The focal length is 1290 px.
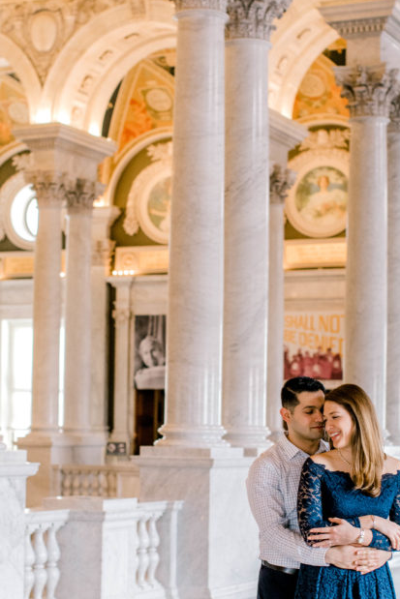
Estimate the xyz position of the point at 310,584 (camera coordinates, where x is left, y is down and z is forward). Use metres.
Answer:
(-0.38, 0.97, 4.35)

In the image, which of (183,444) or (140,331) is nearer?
(183,444)

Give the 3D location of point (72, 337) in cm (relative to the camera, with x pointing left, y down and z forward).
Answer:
(195, 58, 1976)

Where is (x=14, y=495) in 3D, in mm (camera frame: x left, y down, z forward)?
(1178, 1244, 8143)

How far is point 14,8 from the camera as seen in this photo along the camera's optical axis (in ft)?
67.8

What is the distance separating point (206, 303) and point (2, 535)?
3627 mm

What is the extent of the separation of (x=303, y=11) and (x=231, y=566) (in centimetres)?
1040

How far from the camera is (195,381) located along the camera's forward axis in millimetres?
11017

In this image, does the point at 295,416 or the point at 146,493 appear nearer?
the point at 295,416

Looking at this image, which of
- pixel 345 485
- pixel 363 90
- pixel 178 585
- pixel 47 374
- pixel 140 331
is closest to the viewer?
pixel 345 485

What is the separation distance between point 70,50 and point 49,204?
2.65m

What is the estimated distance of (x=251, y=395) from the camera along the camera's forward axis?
11.9m

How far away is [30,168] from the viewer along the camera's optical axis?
1977 centimetres

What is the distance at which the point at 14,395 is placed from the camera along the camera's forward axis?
87.3ft

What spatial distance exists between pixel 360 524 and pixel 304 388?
56cm

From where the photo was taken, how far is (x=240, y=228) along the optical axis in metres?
12.0

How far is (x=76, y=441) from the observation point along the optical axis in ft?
63.5

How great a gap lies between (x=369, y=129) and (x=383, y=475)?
11.0 m

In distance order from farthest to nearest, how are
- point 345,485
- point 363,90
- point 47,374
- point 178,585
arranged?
point 47,374 → point 363,90 → point 178,585 → point 345,485

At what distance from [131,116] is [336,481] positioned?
73.5 feet

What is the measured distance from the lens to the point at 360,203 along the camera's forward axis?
14.8 metres

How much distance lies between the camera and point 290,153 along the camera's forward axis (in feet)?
85.1
